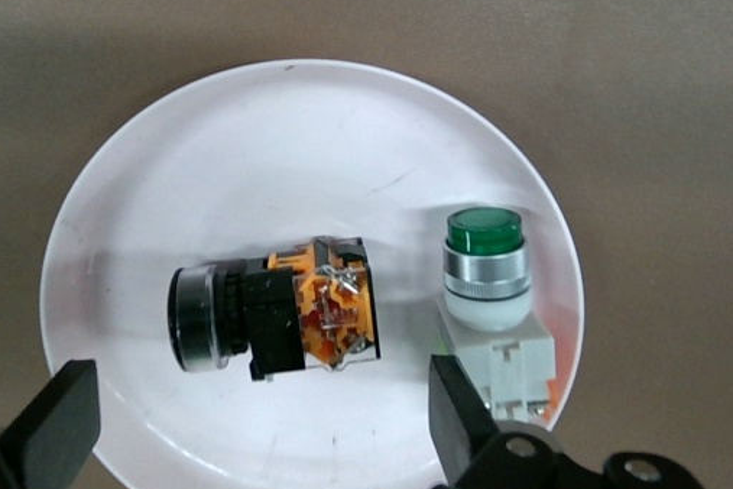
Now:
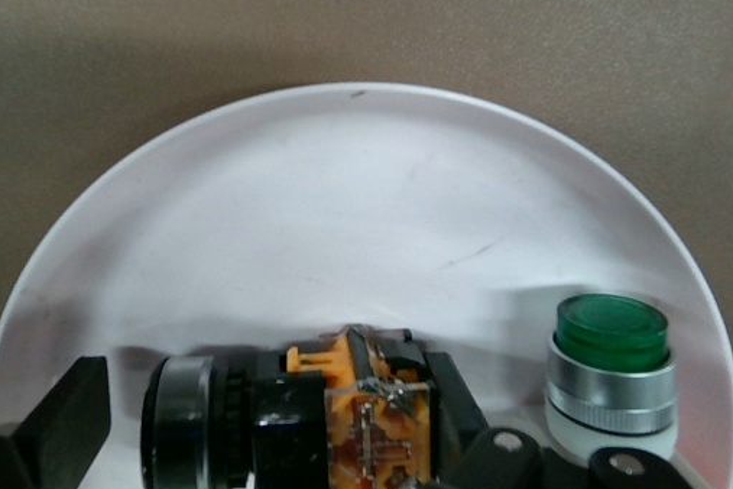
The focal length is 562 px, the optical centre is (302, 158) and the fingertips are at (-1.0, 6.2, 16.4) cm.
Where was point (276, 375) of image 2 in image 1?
[260, 271]
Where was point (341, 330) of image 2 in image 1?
[310, 241]
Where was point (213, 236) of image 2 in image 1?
[198, 178]
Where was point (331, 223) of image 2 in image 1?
[285, 164]
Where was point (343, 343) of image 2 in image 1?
[310, 249]
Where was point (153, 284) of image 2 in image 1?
[159, 215]
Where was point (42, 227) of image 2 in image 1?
[71, 178]
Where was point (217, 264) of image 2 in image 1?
[204, 198]
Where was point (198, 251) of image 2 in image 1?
[189, 189]
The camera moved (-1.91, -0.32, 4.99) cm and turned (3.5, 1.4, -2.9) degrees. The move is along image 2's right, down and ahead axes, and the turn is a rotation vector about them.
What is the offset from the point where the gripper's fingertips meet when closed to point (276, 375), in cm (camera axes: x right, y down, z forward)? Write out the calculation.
In image 1: (260, 271)
Lens distortion: small
Without the rotation = (260, 271) rotated by (-3.5, -1.4, 2.9) degrees = (239, 305)
Parallax in y = 305 − 375 = -70 px
Pixels from centre = 305 − 158 = 147 px
Depth = (focal length × move down − pixels from centre × move ahead) ÷ parallax = (562 × (-0.32) − 147 × 4.99) ÷ (-70) = (-179.84 − 733.53) ÷ (-70) = -913.37 ÷ (-70) = 13.0 cm
Right of the camera = (x − centre x) × depth ÷ focal length = (276 − 302) × 13.0 ÷ 562 = -0.6 cm
Down from the camera = (y − centre y) × depth ÷ focal length = (375 − 158) × 13.0 ÷ 562 = 5.0 cm
Offset = (right, down, depth) − fingertips = (-0.6, 5.0, 13.0) − (-1.0, 6.2, 16.4) = (0.4, -1.2, -3.4) cm
Is that point where the fingertips would close? maybe
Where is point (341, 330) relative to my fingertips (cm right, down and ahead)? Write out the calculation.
In image 1: (310, 241)
Lens distortion: small
Without the rotation = (310, 241) rotated by (-3.5, -1.4, 2.9) degrees = (291, 276)
Parallax in y = 276 − 330 = -54 px
Pixels from centre = 276 − 158 = 118 px
Depth = (focal length × move down − pixels from centre × move ahead) ÷ parallax = (562 × (-0.32) − 118 × 4.99) ÷ (-54) = (-179.84 − 588.82) ÷ (-54) = -768.66 ÷ (-54) = 14.2 cm
Right of the camera = (x − centre x) × depth ÷ focal length = (341 − 302) × 14.2 ÷ 562 = 1.0 cm
Down from the camera = (y − centre y) × depth ÷ focal length = (330 − 158) × 14.2 ÷ 562 = 4.3 cm
Offset = (right, down, depth) − fingertips = (1.0, 4.3, 14.2) − (-1.0, 6.2, 16.4) = (2.0, -1.9, -2.2) cm
Is that point where the fingertips would close? no
